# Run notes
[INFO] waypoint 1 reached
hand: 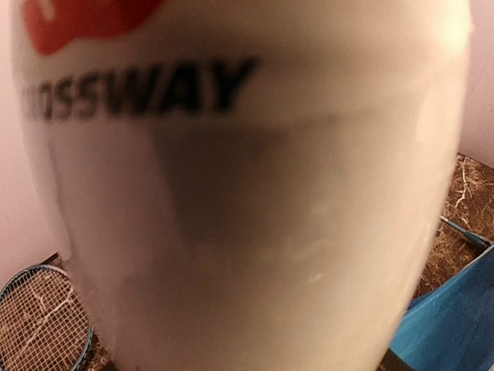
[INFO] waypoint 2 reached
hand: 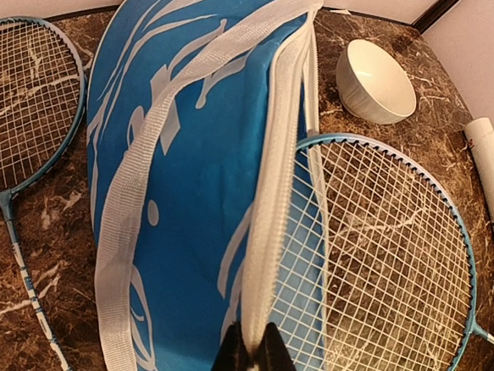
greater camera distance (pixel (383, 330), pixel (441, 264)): Pixel (441, 264)
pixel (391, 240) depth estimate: 317 mm
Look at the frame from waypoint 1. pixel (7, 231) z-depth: 373 mm
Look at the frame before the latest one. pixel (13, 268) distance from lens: 398 mm
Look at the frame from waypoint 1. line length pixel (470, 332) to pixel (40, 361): 575 mm
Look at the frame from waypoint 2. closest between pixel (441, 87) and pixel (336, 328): Pixel (336, 328)
